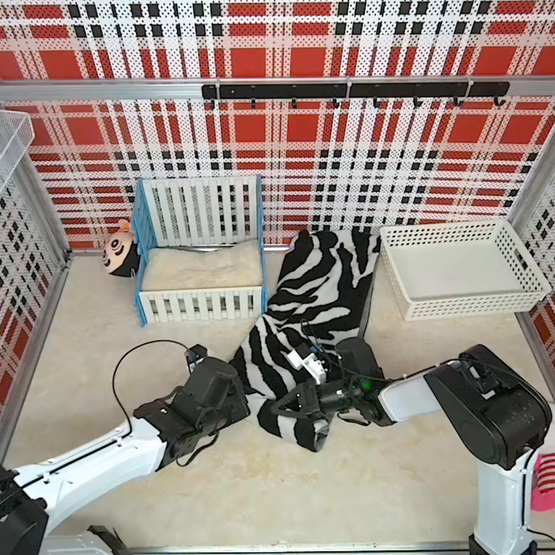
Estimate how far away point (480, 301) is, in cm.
105.2
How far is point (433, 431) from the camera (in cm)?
91.9
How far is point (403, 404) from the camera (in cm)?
71.1
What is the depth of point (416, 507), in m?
0.84
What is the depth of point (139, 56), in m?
0.89
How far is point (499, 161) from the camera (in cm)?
107.4
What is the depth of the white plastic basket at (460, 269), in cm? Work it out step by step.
Real span ≈ 36.6 cm
Edge pixels: (385, 274), (535, 264)
Span in the image = sqrt((535 - 385)^2 + (274 - 264)^2) = 150 px
Focal length ≈ 460 px
Depth = focal length * real span / span in the image = 460 * 36.6 / 150 = 112.2 cm
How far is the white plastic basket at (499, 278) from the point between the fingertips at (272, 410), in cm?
70.1
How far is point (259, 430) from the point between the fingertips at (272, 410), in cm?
4.7
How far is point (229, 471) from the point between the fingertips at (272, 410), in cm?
14.0
